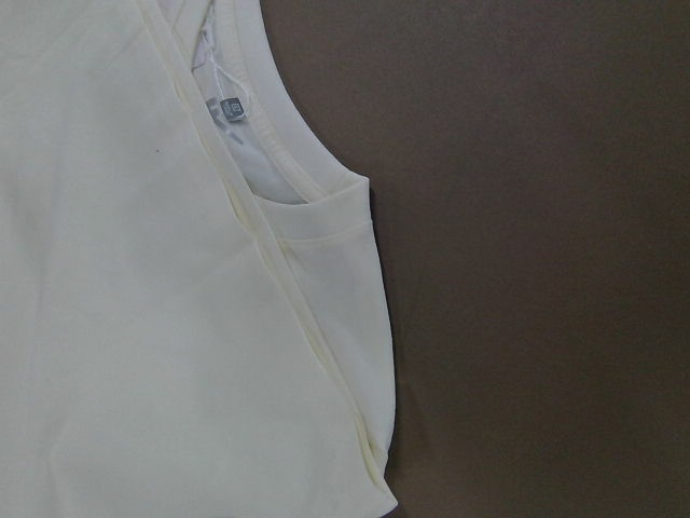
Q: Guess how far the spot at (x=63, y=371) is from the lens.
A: 33.5 cm.
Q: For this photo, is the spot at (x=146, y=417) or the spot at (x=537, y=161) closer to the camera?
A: The spot at (x=537, y=161).
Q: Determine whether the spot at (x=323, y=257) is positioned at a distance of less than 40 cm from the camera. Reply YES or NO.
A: YES.
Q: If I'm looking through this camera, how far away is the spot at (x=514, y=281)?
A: 23.8 cm.
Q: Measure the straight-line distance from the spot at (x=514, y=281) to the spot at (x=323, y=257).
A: 9.9 cm.
